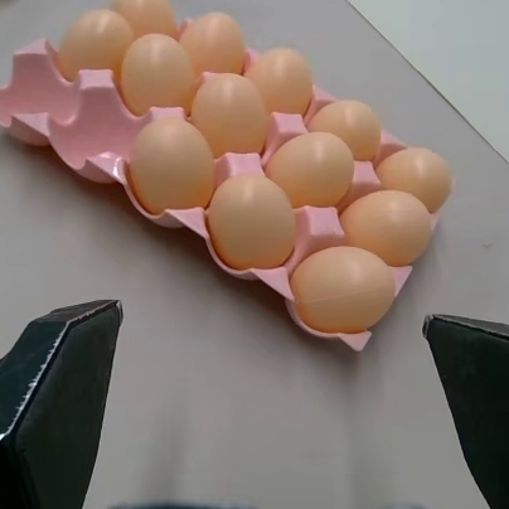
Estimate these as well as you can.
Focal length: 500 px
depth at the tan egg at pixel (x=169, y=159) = 8.7 inches
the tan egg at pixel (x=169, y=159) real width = 1.5 inches
